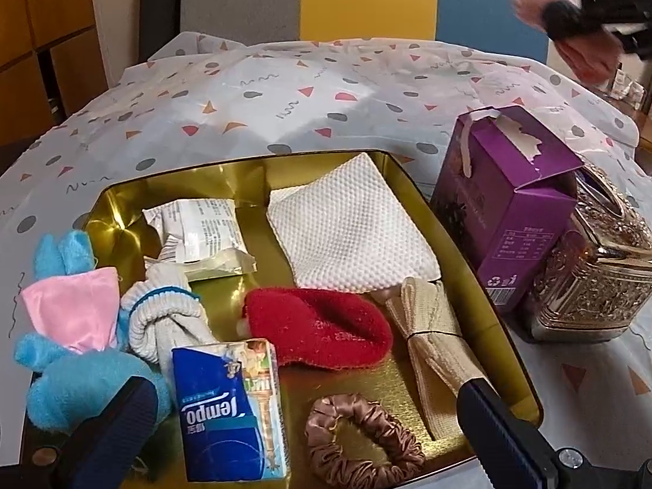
Input: What gripper opening do I need for the red knitted hat? No need to be exact.
Output: Approx. 2 inches.
Input: Okay, the beige cloth at (421, 312) versus the box at (506, 187): which one's closer to the camera?
Output: The box.
Input: How long is the red knitted hat from one end to the other? No need to be exact.
Output: Approx. 4 inches.
Input: Roughly how far is the white ribbed cloth at (167, 319) from the beige cloth at (421, 312) in the actual scene? No need to be exact.
Output: Approx. 6 inches.
